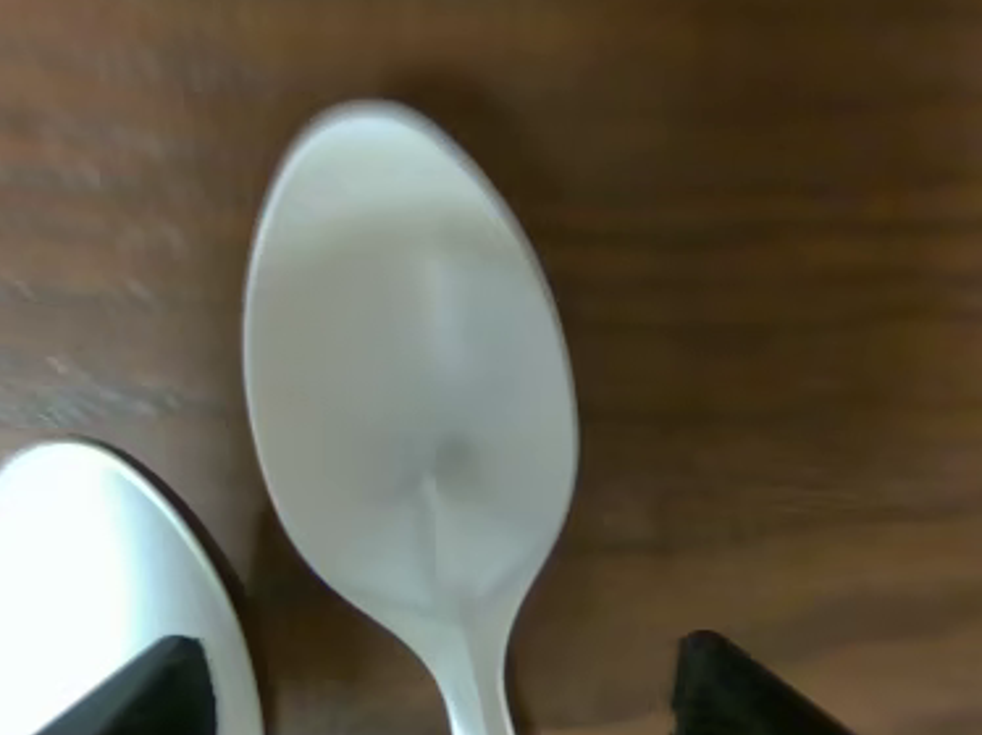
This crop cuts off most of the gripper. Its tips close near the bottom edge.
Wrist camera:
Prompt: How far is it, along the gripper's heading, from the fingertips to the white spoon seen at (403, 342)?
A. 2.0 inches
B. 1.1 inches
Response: B.

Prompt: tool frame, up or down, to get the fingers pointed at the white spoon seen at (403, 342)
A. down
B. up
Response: B.

